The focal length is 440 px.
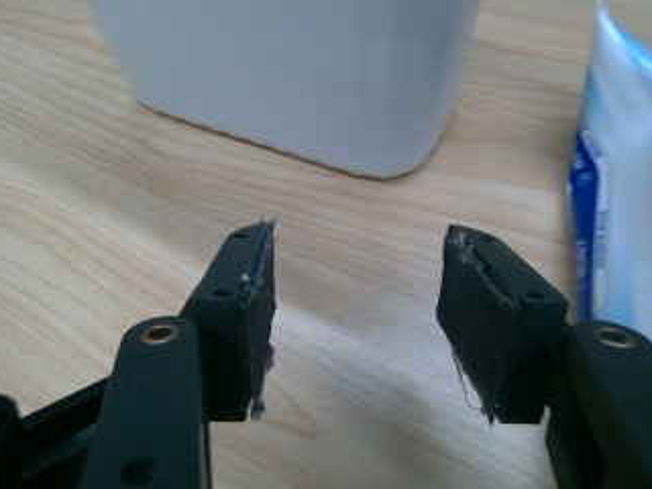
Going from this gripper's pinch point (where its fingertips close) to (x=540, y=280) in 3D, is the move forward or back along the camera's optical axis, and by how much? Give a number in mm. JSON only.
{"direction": "back", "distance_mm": 35}

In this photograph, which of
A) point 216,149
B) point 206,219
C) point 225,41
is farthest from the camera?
point 216,149

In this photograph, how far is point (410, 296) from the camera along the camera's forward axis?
0.144 meters

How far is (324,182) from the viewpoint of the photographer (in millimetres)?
174

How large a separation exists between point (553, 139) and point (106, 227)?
0.592 feet

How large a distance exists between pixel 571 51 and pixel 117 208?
0.223 m

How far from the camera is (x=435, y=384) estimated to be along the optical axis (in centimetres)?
12.7

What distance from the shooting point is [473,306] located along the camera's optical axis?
8.7 cm

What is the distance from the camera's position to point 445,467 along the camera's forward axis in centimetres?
11.5

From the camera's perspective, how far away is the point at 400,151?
0.514 feet

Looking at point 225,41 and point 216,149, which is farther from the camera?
point 216,149

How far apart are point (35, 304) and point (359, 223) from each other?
4.52 inches

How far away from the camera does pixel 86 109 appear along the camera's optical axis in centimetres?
20.8

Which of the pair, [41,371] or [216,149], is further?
[216,149]

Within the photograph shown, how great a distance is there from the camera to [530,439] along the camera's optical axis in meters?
0.118

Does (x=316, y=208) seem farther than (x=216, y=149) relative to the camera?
No

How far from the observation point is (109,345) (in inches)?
5.47

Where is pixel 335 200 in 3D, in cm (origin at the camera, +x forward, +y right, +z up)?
(16.8, 0.4, 1.7)

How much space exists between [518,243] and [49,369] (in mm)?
158

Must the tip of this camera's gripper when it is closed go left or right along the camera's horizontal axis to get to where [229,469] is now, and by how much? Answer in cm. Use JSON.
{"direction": "left", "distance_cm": 3.4}

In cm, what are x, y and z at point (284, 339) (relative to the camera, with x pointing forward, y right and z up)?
(13.7, -1.3, -2.9)

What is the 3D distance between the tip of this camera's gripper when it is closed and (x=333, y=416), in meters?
0.044

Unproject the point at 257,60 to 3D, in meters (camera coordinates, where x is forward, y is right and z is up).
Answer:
(0.146, -0.023, 0.061)

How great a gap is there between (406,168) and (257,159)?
6.1 centimetres

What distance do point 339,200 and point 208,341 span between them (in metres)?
0.103

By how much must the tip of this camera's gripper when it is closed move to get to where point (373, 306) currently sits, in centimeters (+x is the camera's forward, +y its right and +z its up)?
(3.0, 0.7, -1.3)

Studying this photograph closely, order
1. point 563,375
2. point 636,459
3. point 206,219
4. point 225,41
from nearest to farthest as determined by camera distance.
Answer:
point 636,459
point 563,375
point 225,41
point 206,219
